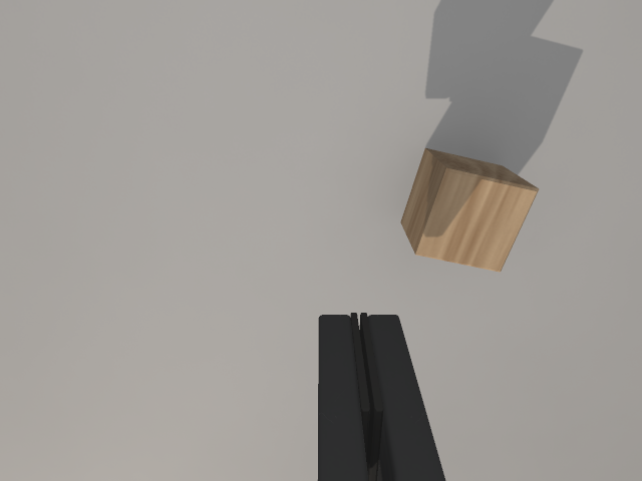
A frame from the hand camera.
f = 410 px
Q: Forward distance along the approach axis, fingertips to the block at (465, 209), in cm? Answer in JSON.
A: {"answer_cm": 2.6}
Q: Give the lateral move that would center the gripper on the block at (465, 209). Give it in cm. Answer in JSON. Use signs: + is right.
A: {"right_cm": 3.3}
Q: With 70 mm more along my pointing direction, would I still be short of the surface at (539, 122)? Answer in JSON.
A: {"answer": false}
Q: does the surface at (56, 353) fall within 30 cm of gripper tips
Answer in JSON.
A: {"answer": true}
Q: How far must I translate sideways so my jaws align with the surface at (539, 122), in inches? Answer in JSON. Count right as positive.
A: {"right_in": 2.5}
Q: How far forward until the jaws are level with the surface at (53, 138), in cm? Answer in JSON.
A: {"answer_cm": 5.5}
